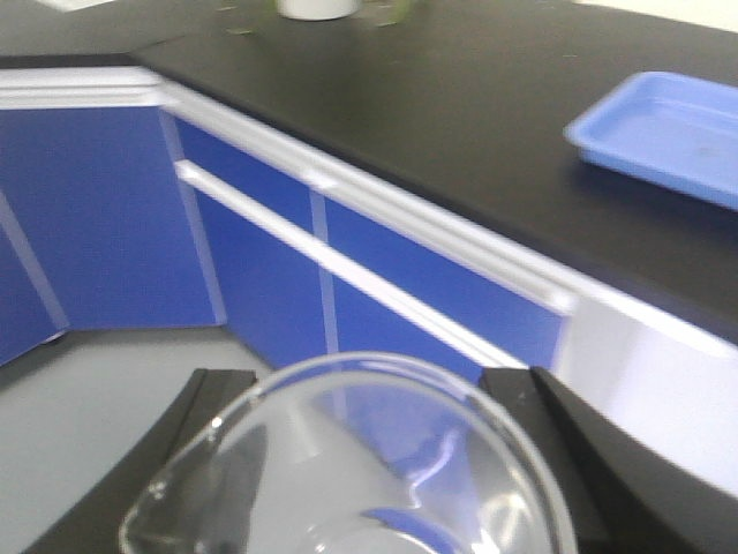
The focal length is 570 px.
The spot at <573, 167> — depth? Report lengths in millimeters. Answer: 629
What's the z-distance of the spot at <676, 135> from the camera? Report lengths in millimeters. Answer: 679
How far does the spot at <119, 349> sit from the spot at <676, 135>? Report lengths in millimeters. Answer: 1334
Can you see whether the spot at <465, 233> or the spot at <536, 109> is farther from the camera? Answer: spot at <536, 109>
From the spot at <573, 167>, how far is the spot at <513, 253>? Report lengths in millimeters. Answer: 138
